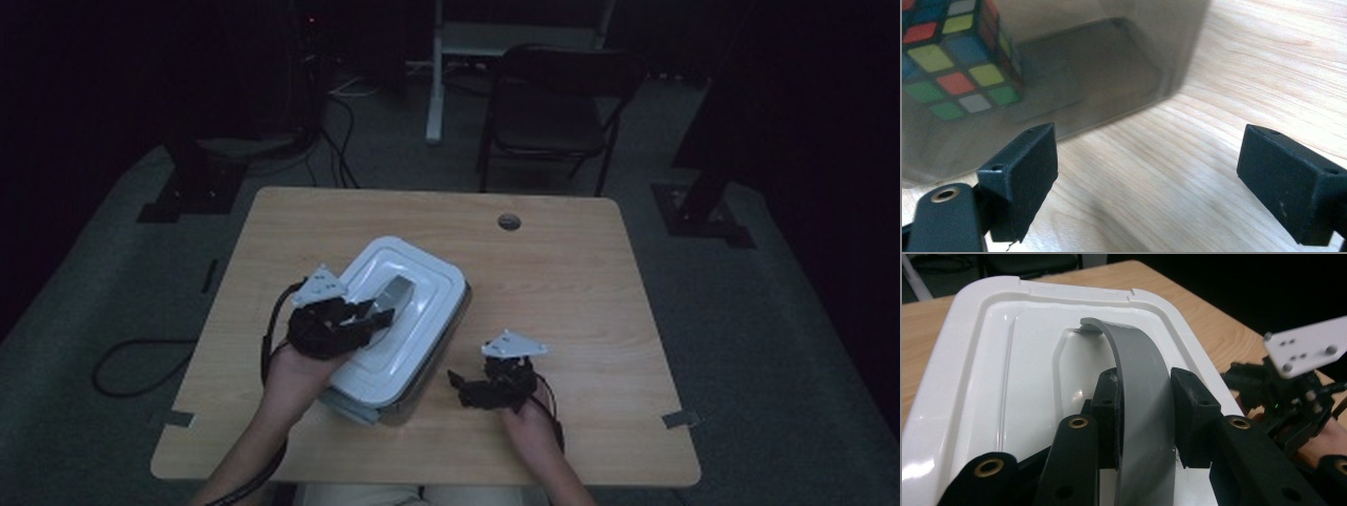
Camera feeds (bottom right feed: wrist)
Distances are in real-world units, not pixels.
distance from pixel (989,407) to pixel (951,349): 1.5 in.
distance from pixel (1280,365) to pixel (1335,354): 1.4 in.
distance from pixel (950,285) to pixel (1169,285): 65.6 in.
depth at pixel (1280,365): 7.4 in.
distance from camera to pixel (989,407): 4.3 in.
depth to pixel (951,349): 4.6 in.
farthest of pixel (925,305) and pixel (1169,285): Pixel (1169,285).
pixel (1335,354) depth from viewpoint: 6.8 in.
